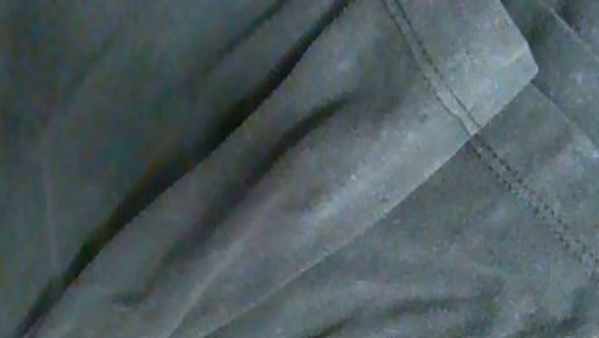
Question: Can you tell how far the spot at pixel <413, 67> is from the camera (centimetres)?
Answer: 20.0 cm

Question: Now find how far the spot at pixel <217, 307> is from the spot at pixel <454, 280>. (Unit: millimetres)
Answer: 89 mm

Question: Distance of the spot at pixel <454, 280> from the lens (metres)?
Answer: 0.207 m

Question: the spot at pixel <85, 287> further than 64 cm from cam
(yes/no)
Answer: no

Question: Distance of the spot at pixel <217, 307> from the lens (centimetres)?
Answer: 23.8 cm

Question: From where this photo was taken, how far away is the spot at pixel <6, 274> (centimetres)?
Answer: 27.1 cm

